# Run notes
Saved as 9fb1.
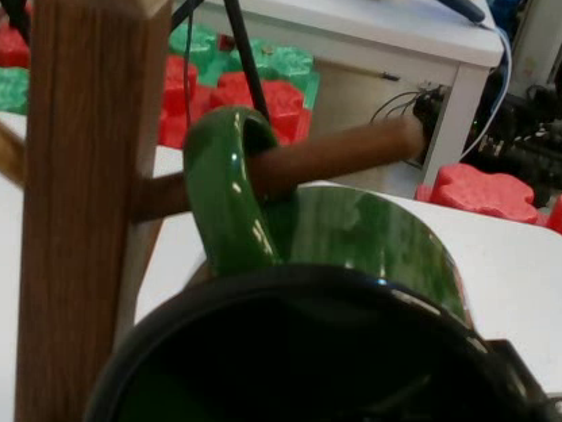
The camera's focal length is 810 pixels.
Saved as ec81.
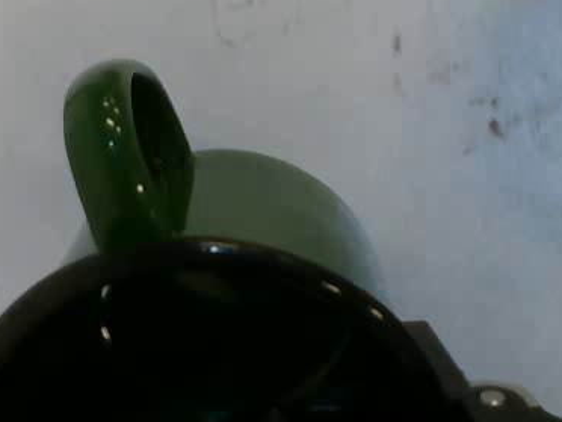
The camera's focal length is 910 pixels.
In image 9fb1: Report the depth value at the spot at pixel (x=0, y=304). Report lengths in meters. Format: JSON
{"answer_m": 0.571}
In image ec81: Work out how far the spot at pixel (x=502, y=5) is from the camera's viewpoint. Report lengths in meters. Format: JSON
{"answer_m": 0.262}
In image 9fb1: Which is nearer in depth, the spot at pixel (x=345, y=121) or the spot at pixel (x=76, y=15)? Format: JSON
{"answer": "spot at pixel (x=76, y=15)"}
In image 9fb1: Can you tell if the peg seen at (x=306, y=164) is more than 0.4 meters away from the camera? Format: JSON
{"answer": false}
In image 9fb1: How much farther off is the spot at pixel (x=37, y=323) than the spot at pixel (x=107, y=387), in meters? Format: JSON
{"answer_m": 0.039}
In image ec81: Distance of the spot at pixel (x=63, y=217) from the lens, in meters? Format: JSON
{"answer_m": 0.281}
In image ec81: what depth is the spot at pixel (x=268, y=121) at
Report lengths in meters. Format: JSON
{"answer_m": 0.272}
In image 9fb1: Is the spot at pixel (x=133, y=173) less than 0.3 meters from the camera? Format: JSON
{"answer": true}
